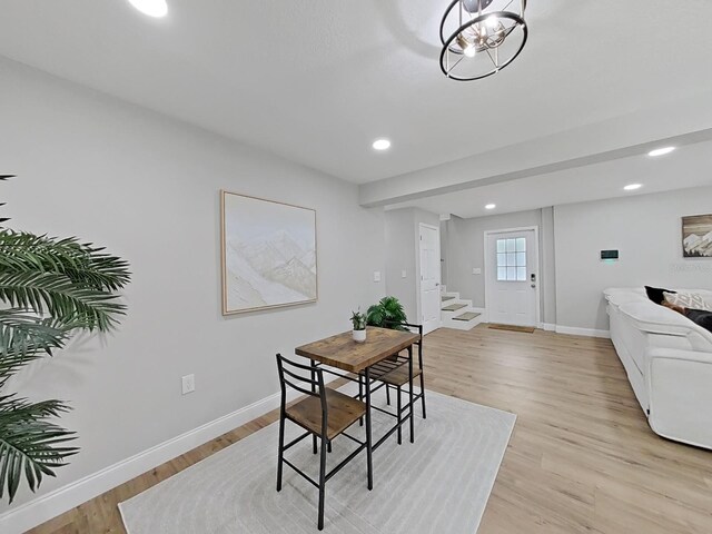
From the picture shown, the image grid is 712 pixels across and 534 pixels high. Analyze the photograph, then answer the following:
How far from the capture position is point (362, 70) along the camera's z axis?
1.58 metres

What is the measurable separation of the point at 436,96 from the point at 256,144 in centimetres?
152

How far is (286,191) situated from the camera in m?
2.79

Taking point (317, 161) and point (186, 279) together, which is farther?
point (317, 161)

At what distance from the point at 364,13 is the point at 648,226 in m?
5.60

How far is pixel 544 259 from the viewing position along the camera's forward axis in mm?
5473

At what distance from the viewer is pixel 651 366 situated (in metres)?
2.13

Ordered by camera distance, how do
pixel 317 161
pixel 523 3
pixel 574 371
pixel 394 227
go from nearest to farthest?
1. pixel 523 3
2. pixel 317 161
3. pixel 574 371
4. pixel 394 227

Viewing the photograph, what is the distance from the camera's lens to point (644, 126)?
2004mm

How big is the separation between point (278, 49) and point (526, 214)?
572 centimetres

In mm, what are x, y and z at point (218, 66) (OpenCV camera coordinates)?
(-732, -1070, 1527)

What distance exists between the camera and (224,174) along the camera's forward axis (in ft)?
7.62

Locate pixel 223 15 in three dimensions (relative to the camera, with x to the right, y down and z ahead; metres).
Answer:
(-0.57, -1.08, 1.23)

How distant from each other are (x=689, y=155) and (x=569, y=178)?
99 cm

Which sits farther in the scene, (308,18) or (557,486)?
(557,486)

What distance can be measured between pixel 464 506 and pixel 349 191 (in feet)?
10.1

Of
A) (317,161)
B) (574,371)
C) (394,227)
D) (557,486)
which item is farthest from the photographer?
(394,227)

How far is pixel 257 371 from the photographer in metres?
2.54

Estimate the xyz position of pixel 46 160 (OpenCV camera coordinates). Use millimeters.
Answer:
(-1694, -581, 1567)

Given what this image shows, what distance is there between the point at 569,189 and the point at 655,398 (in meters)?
3.03

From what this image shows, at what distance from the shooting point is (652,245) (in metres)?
4.48

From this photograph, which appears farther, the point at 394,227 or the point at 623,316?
the point at 394,227

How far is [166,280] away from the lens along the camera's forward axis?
1.99 metres
